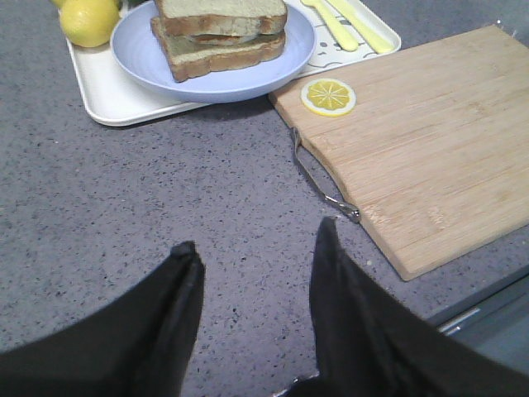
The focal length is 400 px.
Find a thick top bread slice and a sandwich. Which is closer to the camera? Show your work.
Thick top bread slice: pixel (184, 16), depth ≈ 39.5 cm
Sandwich: pixel (204, 36), depth ≈ 43.6 cm
Compare the depths: 39.5 < 43.6
Answer: thick top bread slice
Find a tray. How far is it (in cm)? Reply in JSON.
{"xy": [116, 101], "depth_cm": 42.7}
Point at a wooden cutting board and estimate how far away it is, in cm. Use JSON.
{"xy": [428, 153], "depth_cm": 38.0}
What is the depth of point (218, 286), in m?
0.31
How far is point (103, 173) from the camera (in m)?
0.37
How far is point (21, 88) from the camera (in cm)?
43.8
